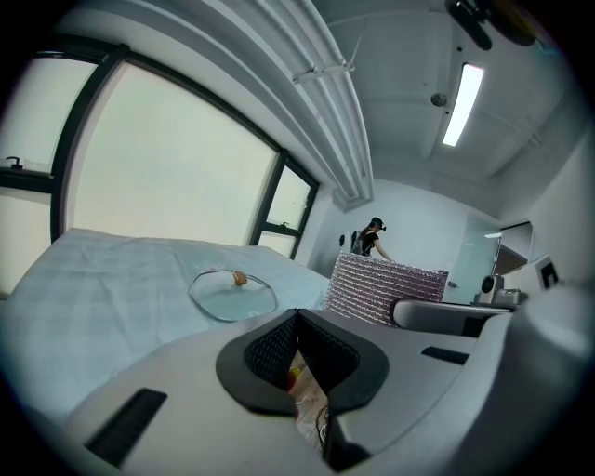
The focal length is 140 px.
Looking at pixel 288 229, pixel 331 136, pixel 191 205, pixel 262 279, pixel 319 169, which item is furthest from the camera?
pixel 288 229

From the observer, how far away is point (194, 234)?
3.478ft

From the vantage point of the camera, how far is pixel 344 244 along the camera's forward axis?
6.787ft

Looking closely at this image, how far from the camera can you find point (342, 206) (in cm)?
269.7

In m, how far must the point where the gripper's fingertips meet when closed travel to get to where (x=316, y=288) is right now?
0.679

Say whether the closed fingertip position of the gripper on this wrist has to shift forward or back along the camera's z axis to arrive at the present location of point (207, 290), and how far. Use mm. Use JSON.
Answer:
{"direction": "forward", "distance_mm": 295}

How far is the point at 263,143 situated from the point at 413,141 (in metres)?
2.725

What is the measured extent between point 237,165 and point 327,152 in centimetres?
114.7

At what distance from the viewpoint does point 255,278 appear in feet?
2.050

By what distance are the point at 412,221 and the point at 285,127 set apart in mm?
2648

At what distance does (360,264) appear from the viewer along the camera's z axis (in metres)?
0.140

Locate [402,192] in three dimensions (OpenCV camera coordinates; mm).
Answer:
(2081, -933, 2345)

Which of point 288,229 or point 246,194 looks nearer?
point 246,194

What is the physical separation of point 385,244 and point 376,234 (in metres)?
0.663

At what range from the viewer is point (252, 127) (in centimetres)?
108.0

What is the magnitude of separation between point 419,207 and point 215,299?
3.253m

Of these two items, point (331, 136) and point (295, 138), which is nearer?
point (295, 138)

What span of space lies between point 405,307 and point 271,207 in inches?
66.31

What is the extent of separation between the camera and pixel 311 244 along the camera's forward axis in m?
2.177

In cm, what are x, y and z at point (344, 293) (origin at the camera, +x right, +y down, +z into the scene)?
(5.1, 5.9, 14.3)

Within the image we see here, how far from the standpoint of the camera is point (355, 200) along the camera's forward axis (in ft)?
9.144

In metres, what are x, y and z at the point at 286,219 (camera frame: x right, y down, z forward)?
(-0.156, -0.279, 1.967)

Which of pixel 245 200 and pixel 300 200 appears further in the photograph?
pixel 300 200

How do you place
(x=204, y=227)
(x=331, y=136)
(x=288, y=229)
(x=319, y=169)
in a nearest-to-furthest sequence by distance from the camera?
1. (x=204, y=227)
2. (x=331, y=136)
3. (x=319, y=169)
4. (x=288, y=229)

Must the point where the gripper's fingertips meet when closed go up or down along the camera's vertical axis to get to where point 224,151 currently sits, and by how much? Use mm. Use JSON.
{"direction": "up", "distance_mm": 830}

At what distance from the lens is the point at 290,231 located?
2074 mm

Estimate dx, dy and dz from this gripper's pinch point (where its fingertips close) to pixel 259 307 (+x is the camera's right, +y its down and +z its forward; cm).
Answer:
(-13.4, 17.3, 32.2)
